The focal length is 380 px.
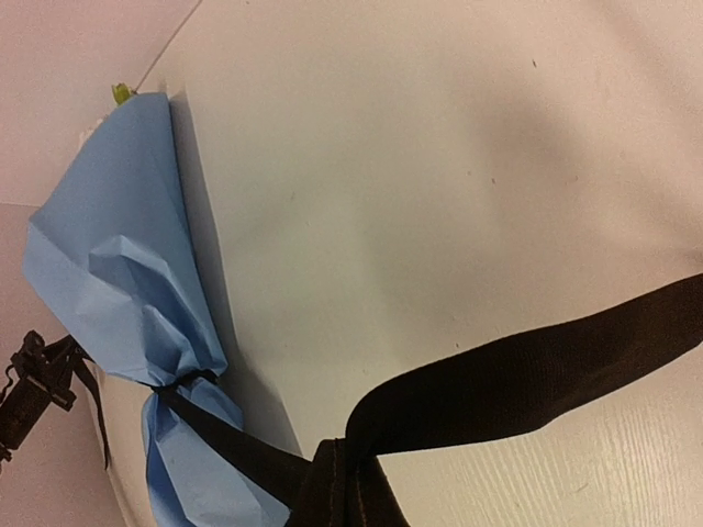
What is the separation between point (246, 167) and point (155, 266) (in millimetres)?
105

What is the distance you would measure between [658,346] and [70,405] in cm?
63.4

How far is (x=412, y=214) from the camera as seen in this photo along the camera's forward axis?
0.203m

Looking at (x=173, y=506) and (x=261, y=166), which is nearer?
(x=173, y=506)

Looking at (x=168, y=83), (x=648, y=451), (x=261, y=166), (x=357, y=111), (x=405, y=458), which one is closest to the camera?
(x=648, y=451)

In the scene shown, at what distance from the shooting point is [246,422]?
28.1cm

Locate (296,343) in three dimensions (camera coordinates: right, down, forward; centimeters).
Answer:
(-3.2, 5.3, 25.0)

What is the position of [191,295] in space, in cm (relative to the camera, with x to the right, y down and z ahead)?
(-11.5, 2.4, 27.2)

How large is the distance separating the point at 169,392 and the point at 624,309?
0.905 feet

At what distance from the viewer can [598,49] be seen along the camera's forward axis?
0.455 ft

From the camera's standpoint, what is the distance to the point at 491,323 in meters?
0.175

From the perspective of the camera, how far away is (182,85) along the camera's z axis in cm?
36.9

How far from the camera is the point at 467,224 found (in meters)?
0.184

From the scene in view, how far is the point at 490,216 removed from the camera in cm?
17.7

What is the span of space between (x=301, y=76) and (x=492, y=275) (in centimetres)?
19.6

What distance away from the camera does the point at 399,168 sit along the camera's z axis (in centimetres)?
20.8

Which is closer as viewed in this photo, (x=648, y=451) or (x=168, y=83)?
(x=648, y=451)

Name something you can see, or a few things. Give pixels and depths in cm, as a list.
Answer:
- pinched waist [181,380]: 25.5 cm
